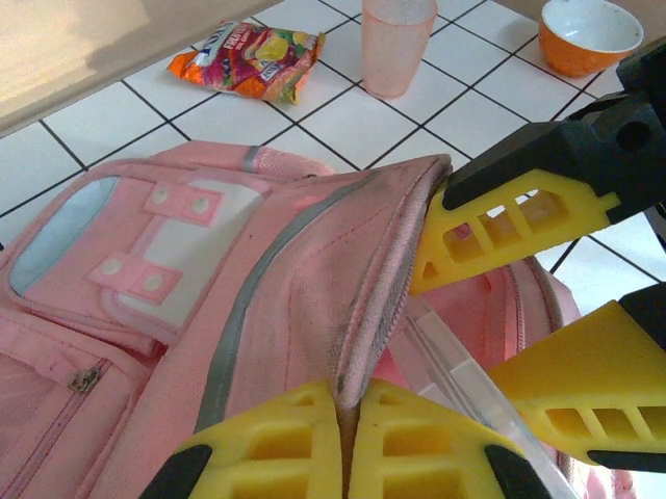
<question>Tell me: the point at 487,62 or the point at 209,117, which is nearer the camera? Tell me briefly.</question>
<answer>Looks like the point at 209,117.</answer>
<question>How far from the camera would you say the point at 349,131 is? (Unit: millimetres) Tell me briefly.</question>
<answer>It's roughly 456mm from the lens.</answer>
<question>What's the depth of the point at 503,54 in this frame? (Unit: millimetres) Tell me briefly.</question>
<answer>Somewhere near 540mm.</answer>
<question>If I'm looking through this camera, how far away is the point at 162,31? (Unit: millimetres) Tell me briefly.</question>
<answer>524mm or so.</answer>
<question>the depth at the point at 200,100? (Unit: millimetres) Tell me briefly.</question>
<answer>It's 473mm away.</answer>
